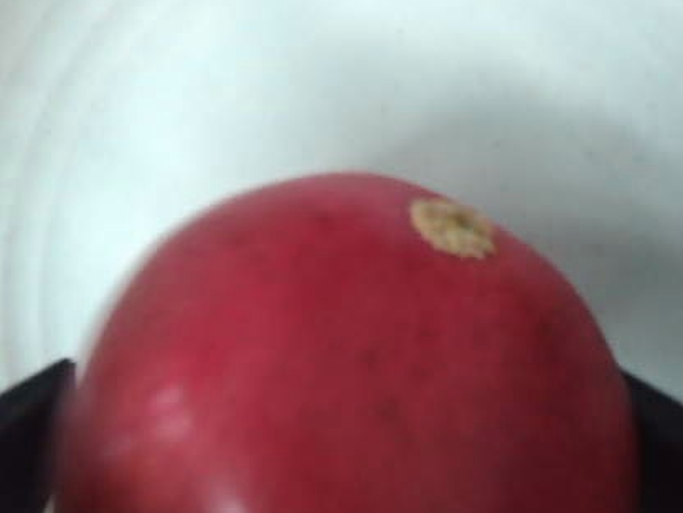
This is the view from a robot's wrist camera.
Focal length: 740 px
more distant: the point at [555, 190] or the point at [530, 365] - the point at [555, 190]
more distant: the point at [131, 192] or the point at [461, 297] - the point at [131, 192]
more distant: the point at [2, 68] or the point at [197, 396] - the point at [2, 68]
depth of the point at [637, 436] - 97 millimetres
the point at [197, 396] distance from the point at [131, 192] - 91 millimetres
